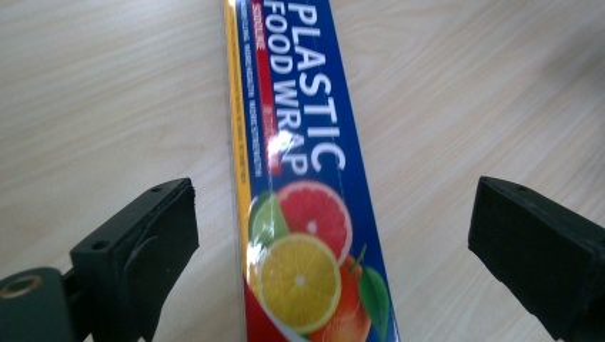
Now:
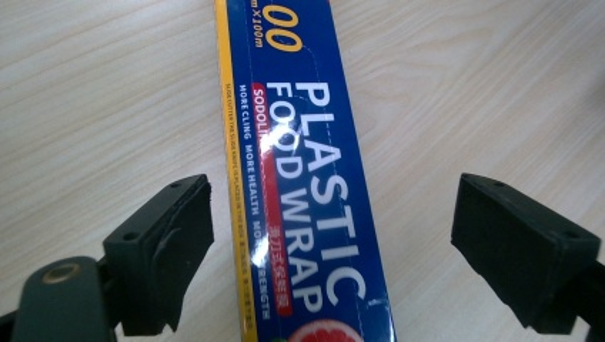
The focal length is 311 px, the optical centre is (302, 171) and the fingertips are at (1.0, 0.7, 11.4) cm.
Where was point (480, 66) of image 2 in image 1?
[451, 33]
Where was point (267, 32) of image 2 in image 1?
out of view
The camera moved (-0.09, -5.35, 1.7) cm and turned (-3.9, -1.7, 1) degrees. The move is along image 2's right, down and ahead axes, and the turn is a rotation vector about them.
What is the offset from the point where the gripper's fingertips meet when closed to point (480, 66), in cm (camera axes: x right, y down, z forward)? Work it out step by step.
In image 1: (451, 33)
Lens distortion: small
Without the rotation = (451, 33) rotated by (3.9, 1.7, -1) degrees = (465, 2)
Parallax in y = 2 - 66 = -64 px
Pixels from centre = 2 - 171 = -169 px
Depth = (focal length * move down - pixels from centre * move ahead) / parallax = (311 * (-5.35) - (-169) * 1.7) / (-64) = (-1663.85 - (-287.3)) / (-64) = -1376.55 / (-64) = 21.5 cm
Right of the camera = (x - centre x) * depth / focal length = (480 - 302) * 21.5 / 311 = 12.3 cm
Down from the camera = (y - centre y) * depth / focal length = (66 - 171) * 21.5 / 311 = -7.3 cm
From the fingertips = (right, down, depth) - fingertips = (12.3, -7.3, 21.5) - (1.0, 0.7, 11.4) = (11.3, -8.0, 10.1) cm
Between the fingers? no
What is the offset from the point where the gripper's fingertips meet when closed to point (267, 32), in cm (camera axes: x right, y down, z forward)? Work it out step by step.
In image 1: out of view, so can't triangulate
Depth by eye: about 12.4 cm
Right of the camera = (x - centre x) * depth / focal length = (267 - 302) * 12.4 / 311 = -1.4 cm
Down from the camera = (y - centre y) * depth / focal length = (32 - 171) * 12.4 / 311 = -5.5 cm
From the fingertips = (right, down, depth) - fingertips = (-1.4, -5.5, 12.4) - (1.0, 0.7, 11.4) = (-2.4, -6.2, 1.0) cm
Between the fingers? no
